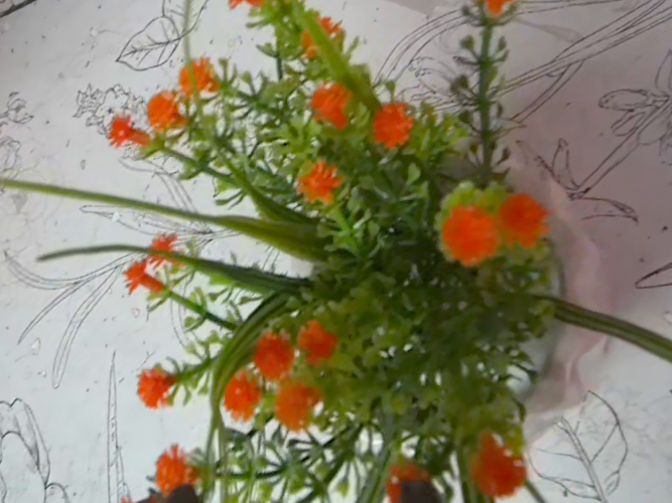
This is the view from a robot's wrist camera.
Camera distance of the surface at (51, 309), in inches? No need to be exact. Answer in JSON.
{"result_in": 14}

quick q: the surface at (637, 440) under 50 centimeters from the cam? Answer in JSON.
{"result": true}

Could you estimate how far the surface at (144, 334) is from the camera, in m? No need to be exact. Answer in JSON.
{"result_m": 0.33}

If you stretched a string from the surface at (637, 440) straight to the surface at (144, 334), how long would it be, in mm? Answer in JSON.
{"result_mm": 208}

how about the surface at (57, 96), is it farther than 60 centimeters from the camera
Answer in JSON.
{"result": false}

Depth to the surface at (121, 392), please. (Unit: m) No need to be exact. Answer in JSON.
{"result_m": 0.33}

